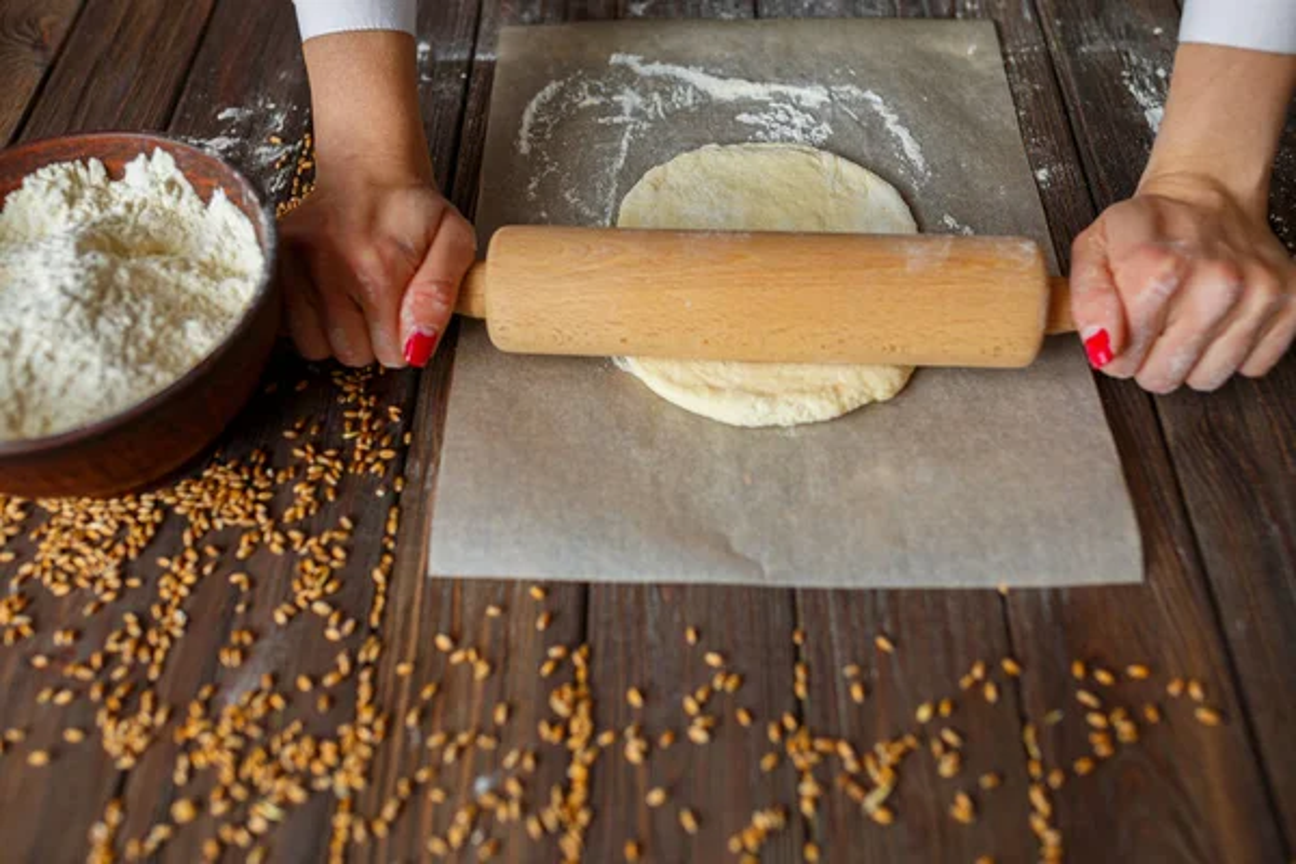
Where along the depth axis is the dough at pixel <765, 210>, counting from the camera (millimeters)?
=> 729 millimeters
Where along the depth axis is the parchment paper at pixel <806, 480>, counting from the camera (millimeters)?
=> 647 millimeters
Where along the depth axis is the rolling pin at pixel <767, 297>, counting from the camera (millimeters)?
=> 639 millimeters
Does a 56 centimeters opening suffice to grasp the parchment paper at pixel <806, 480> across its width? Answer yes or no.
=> yes
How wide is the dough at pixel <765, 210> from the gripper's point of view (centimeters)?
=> 14.9 centimeters
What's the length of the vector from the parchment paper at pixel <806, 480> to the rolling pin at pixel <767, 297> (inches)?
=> 3.3 inches
